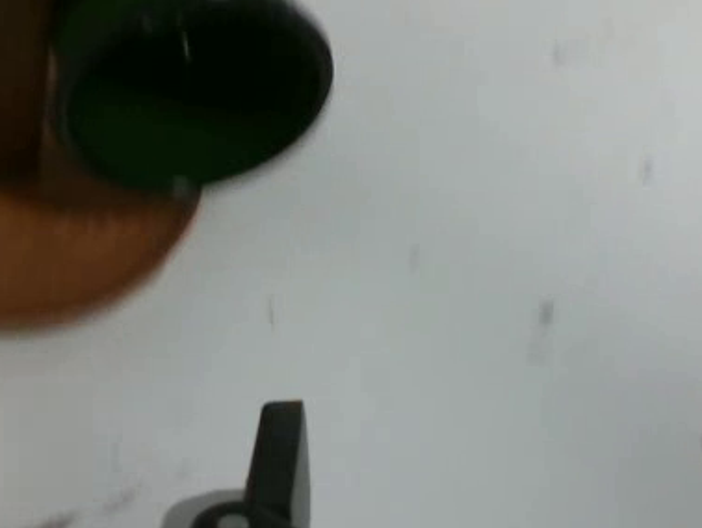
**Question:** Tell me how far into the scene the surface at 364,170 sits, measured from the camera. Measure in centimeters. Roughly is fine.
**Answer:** 49 centimetres

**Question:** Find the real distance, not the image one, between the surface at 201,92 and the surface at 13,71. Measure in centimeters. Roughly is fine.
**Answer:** 7 centimetres

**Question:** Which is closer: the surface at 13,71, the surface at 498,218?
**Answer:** the surface at 13,71

